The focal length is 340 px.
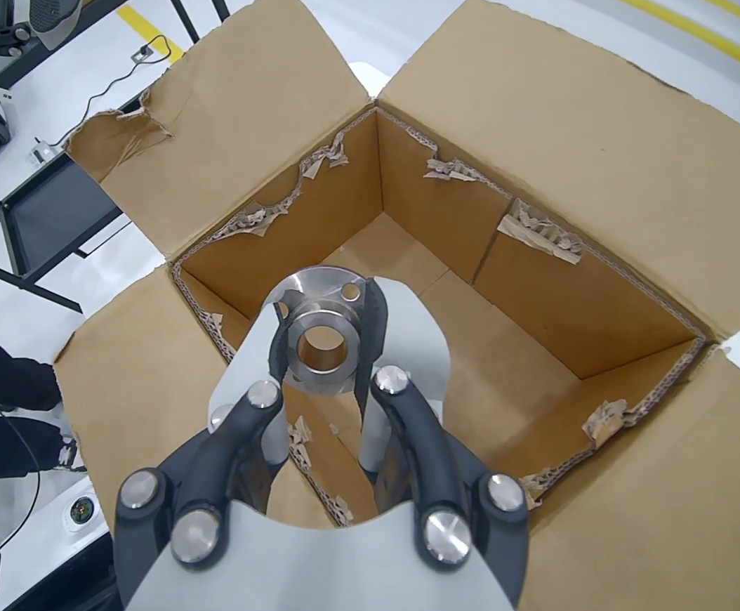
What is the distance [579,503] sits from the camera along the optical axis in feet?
0.605

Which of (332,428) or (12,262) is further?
(12,262)

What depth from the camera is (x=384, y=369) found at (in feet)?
0.291

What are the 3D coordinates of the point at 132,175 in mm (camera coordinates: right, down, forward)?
(-194, -104, 253)

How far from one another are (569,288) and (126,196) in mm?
362

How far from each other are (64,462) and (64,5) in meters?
1.031

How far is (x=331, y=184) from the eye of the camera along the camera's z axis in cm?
33.2

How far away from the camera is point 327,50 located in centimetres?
28.2

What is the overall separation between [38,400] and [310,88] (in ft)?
3.747

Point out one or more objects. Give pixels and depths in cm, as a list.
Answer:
- metal flange (320,340): 12.6 cm

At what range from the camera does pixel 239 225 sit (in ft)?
0.935

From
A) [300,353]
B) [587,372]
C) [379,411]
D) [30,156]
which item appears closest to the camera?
[379,411]

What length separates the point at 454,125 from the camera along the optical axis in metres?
0.267

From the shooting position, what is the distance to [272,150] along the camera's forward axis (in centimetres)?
28.0

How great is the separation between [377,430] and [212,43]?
328 mm

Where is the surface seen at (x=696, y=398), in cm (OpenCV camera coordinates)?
(17.9, 5.2, 19.3)

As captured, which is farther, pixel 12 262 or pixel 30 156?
pixel 30 156

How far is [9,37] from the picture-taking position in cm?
21.3
